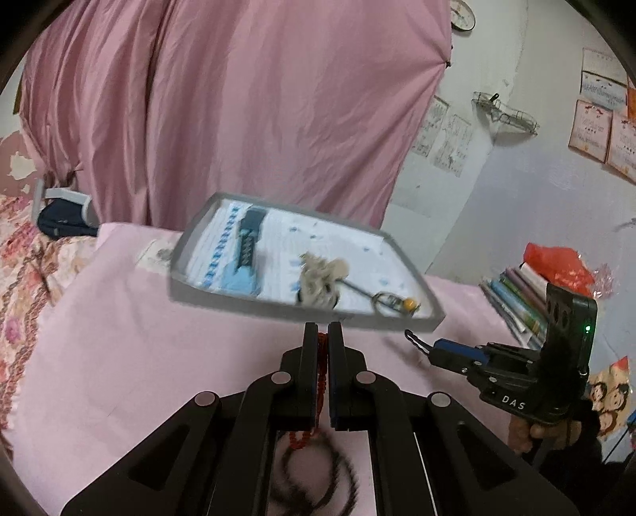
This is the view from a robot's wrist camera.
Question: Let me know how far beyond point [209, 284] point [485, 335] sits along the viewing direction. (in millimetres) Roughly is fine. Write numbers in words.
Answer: One hundred ten millimetres

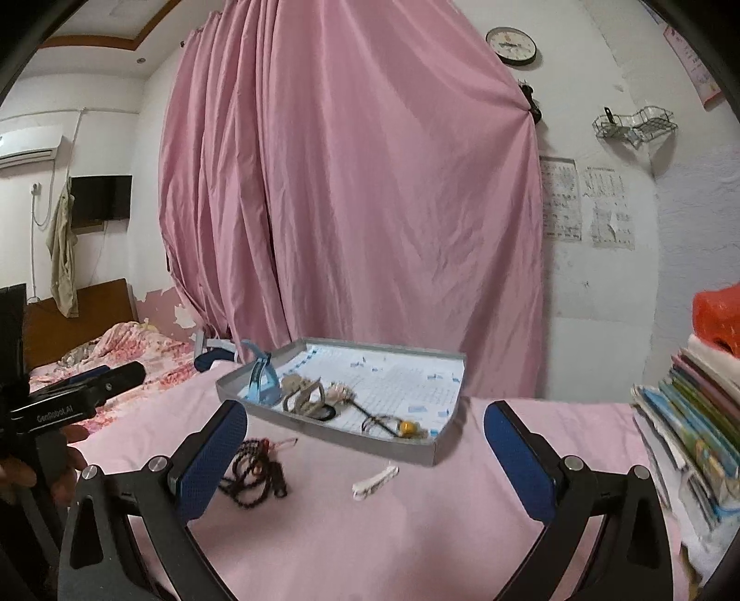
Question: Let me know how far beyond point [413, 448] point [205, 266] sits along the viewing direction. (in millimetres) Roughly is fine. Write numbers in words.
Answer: Nine hundred fifteen millimetres

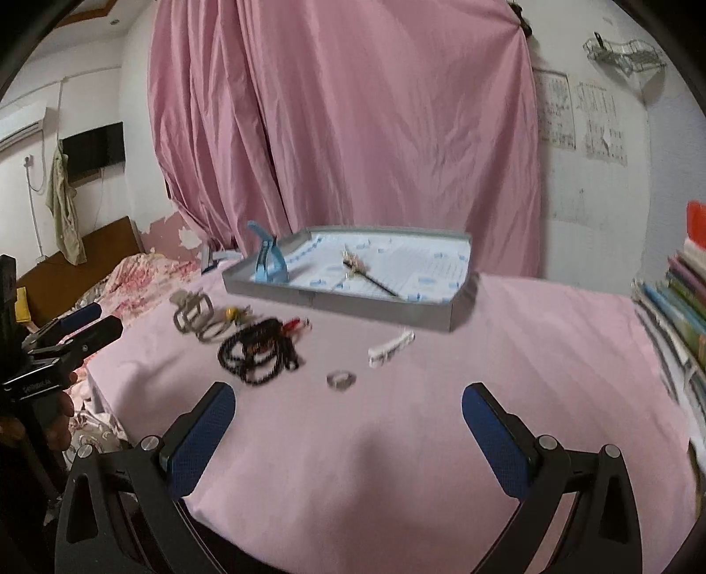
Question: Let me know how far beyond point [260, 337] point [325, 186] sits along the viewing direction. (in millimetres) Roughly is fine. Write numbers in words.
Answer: Six hundred sixty millimetres

